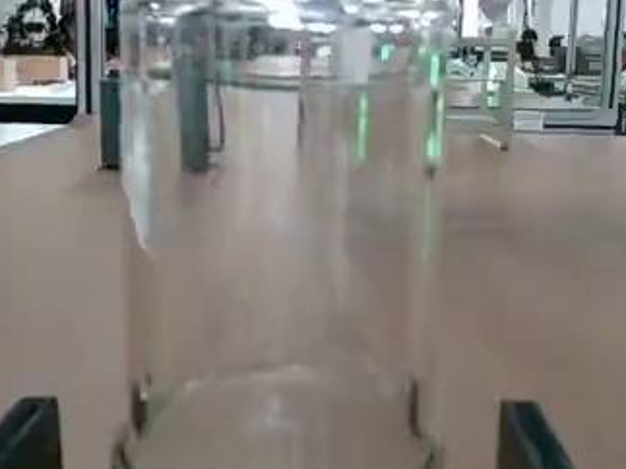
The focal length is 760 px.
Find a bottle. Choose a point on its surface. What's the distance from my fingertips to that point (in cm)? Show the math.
Where the fingertips would meet: at (285, 409), depth ≈ 15.6 cm
Bottle: at (285, 24), depth ≈ 10.9 cm
Ahead = object depth − fingertip depth = 10.9 − 15.6 = -4.7 cm
Right of the fingertips ≈ 0.3 cm
Down from the fingertips ≈ -7.1 cm
Straight-line distance = √(ahead² + right² + down²) = √((-4.7)² + 0.3² + (-7.1)²) = 8.5 cm
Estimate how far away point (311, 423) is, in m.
0.121
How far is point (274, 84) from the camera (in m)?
0.110
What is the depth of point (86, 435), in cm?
26.5
